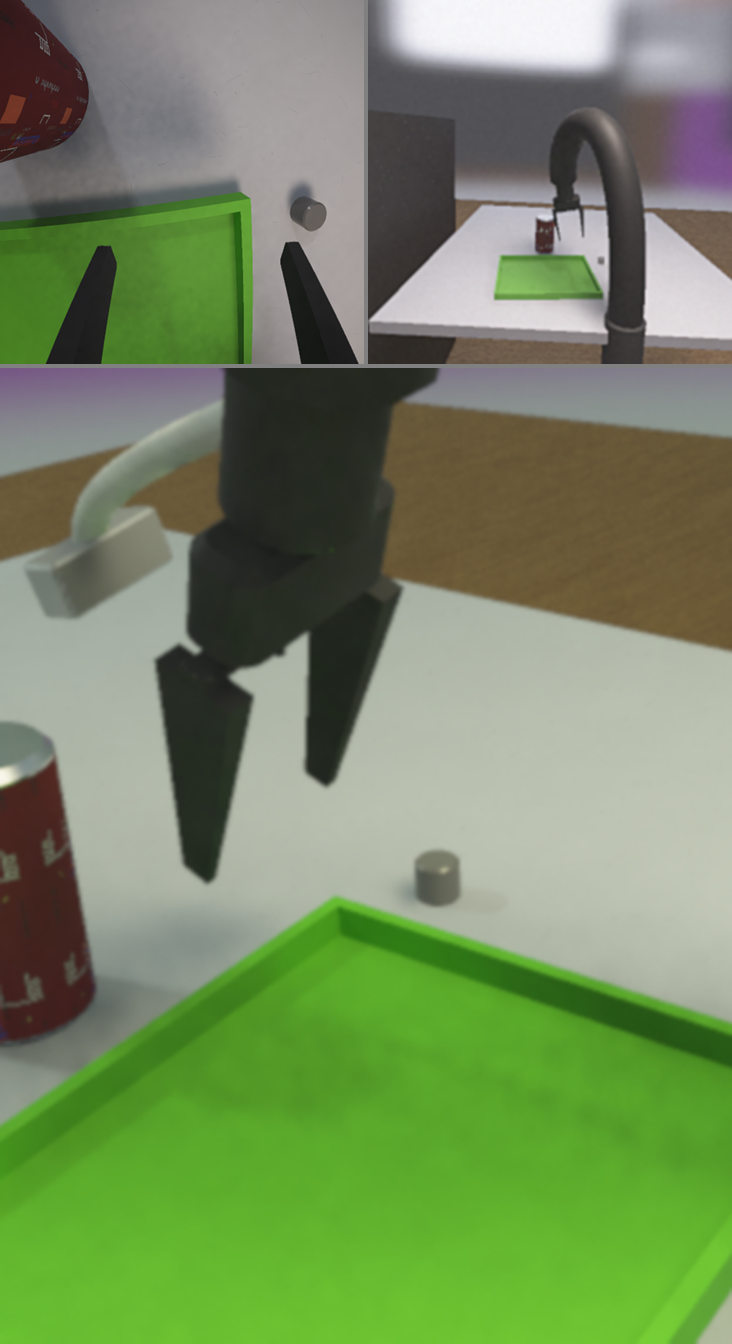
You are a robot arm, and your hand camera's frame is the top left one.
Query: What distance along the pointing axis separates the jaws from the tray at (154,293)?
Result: Around 34 millimeters to go.
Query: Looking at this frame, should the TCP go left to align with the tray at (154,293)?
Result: Yes.
